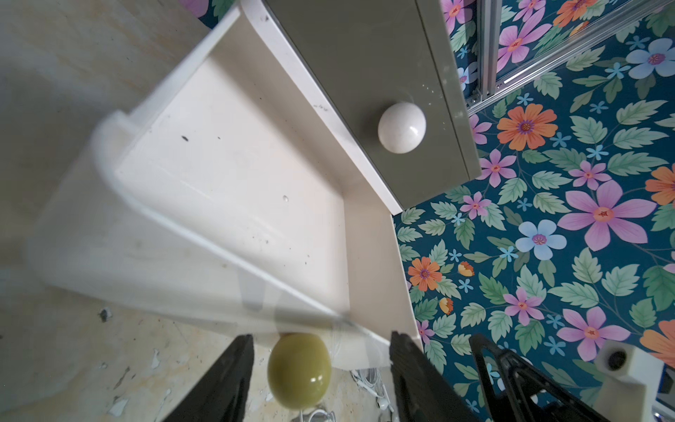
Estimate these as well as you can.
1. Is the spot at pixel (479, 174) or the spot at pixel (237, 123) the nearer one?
spot at pixel (237, 123)
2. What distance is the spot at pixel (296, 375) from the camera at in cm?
9.6
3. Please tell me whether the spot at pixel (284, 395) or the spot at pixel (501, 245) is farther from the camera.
spot at pixel (501, 245)
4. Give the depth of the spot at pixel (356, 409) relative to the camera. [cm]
29.0
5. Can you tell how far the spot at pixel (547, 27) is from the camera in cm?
53.7
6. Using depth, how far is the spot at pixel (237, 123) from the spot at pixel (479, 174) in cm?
19.6
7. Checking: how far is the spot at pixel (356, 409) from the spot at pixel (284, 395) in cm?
25.7
